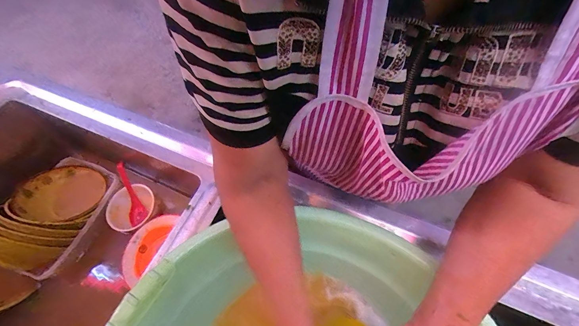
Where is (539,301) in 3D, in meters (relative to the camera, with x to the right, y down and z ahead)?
(0.330, 0.182, 0.365)

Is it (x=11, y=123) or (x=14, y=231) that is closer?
(x=14, y=231)

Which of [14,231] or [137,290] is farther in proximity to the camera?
[14,231]

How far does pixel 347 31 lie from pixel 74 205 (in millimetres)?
776

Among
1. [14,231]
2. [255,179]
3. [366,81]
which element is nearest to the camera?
[366,81]

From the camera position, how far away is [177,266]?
380 mm

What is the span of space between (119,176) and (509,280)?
73.8 centimetres

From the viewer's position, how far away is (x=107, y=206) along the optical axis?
64.1 cm

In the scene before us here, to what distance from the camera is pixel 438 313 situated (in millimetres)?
306

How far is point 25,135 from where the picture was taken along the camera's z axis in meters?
0.685

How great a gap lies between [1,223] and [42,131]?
0.298 m

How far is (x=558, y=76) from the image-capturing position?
6.34 inches

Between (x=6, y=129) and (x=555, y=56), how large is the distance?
0.902 metres

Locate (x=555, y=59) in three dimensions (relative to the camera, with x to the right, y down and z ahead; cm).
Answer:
(14.8, -5.7, 15.4)

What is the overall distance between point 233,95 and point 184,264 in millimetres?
291

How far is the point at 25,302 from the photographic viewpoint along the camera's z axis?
56.2 centimetres

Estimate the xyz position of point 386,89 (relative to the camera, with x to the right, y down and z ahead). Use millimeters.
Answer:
(65, -49, 186)

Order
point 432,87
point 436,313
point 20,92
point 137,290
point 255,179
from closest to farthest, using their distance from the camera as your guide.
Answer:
1. point 432,87
2. point 255,179
3. point 436,313
4. point 137,290
5. point 20,92

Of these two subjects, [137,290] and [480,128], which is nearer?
[480,128]

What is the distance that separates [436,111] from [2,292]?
95.6cm

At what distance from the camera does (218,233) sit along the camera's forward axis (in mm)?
401

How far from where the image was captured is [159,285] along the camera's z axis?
1.198 feet

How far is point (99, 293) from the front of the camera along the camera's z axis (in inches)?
25.58
